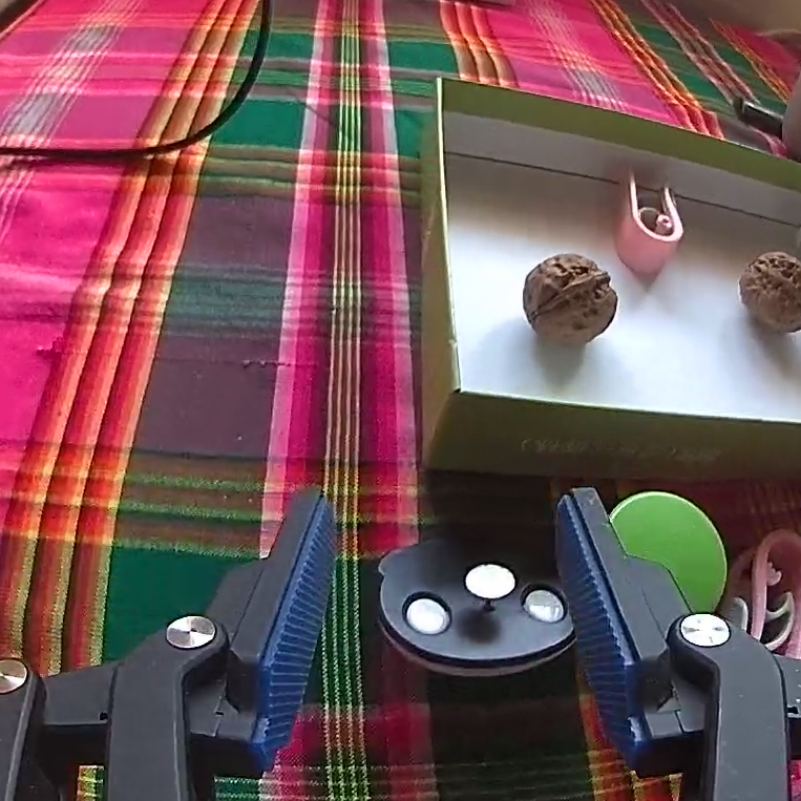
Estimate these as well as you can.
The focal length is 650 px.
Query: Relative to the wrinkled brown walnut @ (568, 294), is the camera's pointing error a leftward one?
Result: Yes.
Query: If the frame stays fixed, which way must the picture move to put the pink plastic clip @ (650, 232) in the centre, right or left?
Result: Left.
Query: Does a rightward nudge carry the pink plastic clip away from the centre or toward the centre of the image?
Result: Away from the centre.
